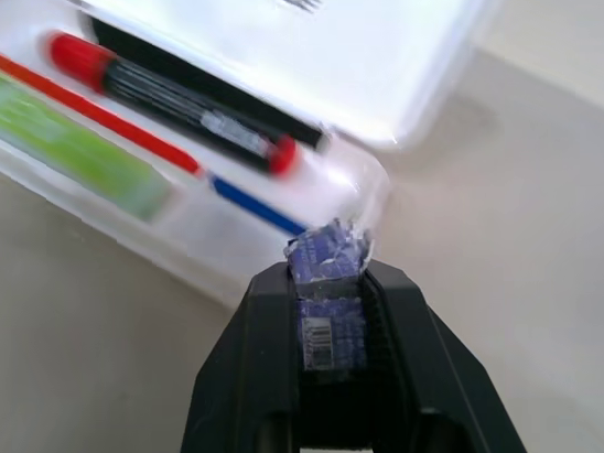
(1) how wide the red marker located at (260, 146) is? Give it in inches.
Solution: 0.7 inches, roughly.
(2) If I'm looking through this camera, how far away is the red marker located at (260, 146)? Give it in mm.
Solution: That's 197 millimetres.
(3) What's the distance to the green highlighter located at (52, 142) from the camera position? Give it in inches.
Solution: It's 6.9 inches away.
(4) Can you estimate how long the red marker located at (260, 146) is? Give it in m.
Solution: It's 0.125 metres long.
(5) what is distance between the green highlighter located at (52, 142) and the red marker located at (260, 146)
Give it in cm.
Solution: Approximately 8.6 centimetres.
